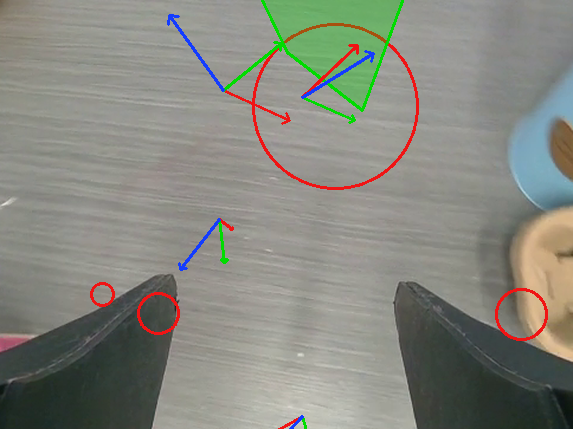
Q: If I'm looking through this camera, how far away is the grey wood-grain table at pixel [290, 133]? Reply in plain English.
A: The z-distance from the camera to the grey wood-grain table at pixel [290, 133] is 418mm.
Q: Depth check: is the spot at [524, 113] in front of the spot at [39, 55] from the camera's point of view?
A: yes
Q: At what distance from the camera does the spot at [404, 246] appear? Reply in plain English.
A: From where the picture was taken, the spot at [404, 246] is about 383mm away.
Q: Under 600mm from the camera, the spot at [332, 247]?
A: yes
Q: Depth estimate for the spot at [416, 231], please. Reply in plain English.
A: The range from the camera to the spot at [416, 231] is 384mm.
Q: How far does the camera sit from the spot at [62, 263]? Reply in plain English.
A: The range from the camera to the spot at [62, 263] is 414mm.
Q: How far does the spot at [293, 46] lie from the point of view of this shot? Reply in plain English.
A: The depth of the spot at [293, 46] is 438mm.
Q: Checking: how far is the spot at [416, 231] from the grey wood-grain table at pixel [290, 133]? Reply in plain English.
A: The spot at [416, 231] and the grey wood-grain table at pixel [290, 133] sit about 140mm from each other.
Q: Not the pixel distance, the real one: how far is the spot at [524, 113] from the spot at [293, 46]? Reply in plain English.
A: distance from the spot at [524, 113] to the spot at [293, 46] is roughly 214mm
